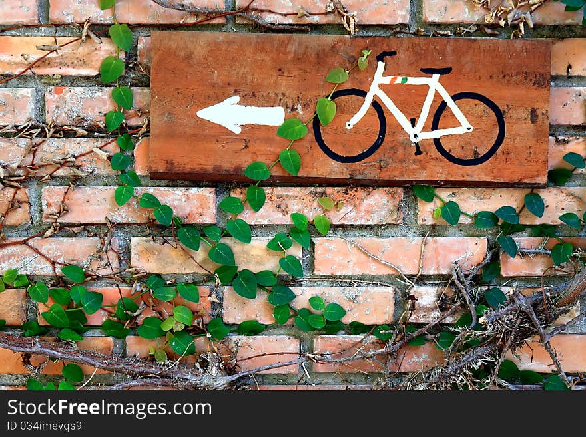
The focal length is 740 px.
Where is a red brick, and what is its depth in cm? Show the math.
Location: (395, 255)
Edges: (315, 258), (485, 251)
Apparent size = √((485 − 315)² + (258 − 251)²) = 170 px
Real size ≈ 20.8 cm
Distance from the camera = focal length × real size ÷ apparent size = 740 × 20.8 ÷ 170 = 90.5 cm
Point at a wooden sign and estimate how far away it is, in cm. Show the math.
Location: (372, 115)
Edges: (152, 102), (545, 115)
Apparent size = √((545 − 152)² + (115 − 102)²) = 393 px
Real size ≈ 46.3 cm
Distance from the camera = focal length × real size ÷ apparent size = 740 × 46.3 ÷ 393 = 87.2 cm
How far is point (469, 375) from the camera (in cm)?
90.4
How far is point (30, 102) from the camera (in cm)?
88.5
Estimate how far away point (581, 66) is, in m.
0.894
